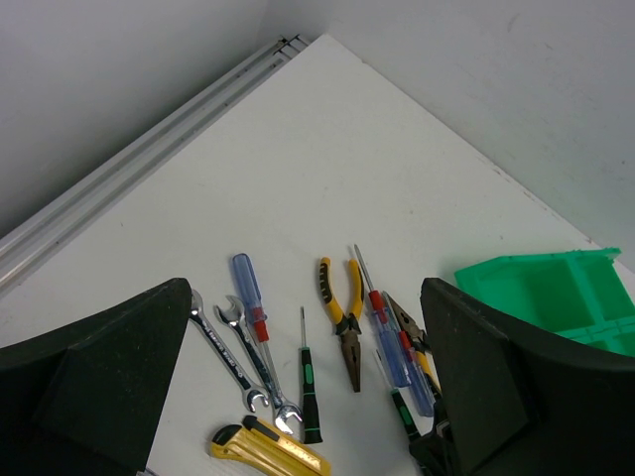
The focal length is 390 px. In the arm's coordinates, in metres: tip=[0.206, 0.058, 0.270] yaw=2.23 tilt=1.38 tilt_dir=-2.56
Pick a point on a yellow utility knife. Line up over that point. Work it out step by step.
Yellow utility knife: pixel (254, 443)
Where the gripper would land: (213, 383)
Offset right in the image ≈ 0.044 m
Offset up in the image ≈ -0.054 m
Image right, in the arm's axes = (cos(yaw), sin(yaw)) = (cos(2.23), sin(2.23)) = (-0.612, 0.790)
Image up, in the arm's axes = (-sin(yaw), cos(yaw)) = (-0.790, -0.612)
Move = offset right · image right + offset up · image up = 0.044 · (-0.612, 0.790) + (-0.054) · (-0.790, -0.612) = (0.016, 0.068) m
Target = tip + move = (0.206, 0.058) + (0.016, 0.068) = (0.222, 0.126) m
Distance to move = √(0.016² + 0.068²) = 0.070 m
Lined up before moving (within 0.02 m)? 0.070 ≥ 0.02, so no
